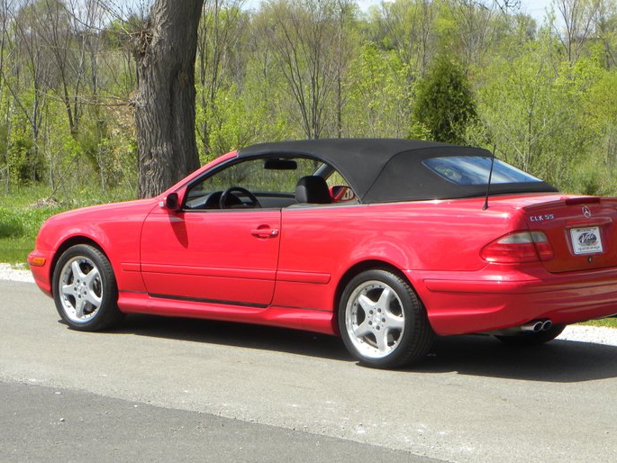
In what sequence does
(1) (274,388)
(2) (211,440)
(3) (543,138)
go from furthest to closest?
1. (3) (543,138)
2. (1) (274,388)
3. (2) (211,440)

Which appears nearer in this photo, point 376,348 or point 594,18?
point 376,348

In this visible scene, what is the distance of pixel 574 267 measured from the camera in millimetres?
6312

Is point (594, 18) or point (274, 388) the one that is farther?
point (594, 18)

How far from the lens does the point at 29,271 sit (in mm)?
12589

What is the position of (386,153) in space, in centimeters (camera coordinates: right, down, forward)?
(54, -54, 699)

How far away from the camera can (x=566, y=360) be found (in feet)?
22.8

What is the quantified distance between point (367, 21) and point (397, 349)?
2567 inches

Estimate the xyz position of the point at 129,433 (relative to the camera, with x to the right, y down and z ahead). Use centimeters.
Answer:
(-89, 101, 504)

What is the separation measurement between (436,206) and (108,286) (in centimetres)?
296

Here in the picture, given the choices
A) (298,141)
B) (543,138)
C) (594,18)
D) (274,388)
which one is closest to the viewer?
(274,388)

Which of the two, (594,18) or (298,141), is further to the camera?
(594,18)

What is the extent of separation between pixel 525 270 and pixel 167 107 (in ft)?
27.2

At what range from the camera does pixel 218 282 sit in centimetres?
739

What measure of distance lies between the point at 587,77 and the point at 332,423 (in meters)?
45.7

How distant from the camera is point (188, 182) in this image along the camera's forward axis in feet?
25.5

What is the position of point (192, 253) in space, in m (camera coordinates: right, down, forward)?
(-0.87, 0.17, 7.55)

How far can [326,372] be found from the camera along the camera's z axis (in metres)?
6.58

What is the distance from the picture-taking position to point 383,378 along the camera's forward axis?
6.34 meters

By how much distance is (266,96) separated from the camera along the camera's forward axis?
145 ft

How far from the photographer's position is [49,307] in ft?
31.4

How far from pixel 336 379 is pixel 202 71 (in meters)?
28.1

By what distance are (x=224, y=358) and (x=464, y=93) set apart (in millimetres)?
22380
